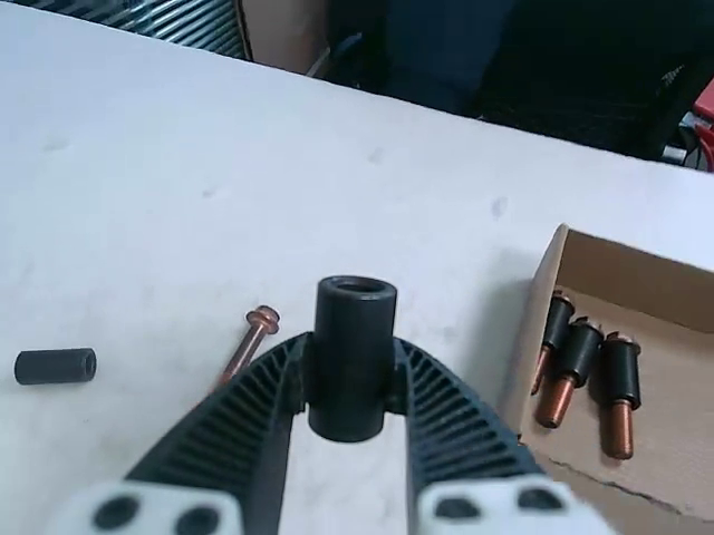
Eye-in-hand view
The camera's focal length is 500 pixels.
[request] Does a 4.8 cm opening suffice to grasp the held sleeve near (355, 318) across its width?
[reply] Yes
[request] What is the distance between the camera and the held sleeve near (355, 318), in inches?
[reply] 4.7
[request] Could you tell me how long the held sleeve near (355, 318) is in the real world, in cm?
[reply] 4.2
